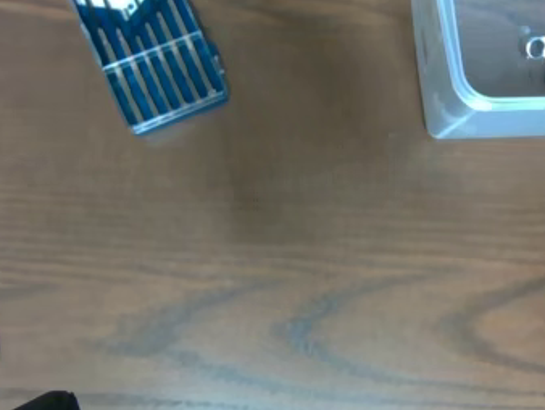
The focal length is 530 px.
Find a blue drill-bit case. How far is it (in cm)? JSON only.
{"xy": [155, 52], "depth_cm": 34.5}
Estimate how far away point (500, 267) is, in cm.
36.8
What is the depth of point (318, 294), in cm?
35.0
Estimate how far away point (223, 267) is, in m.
0.345
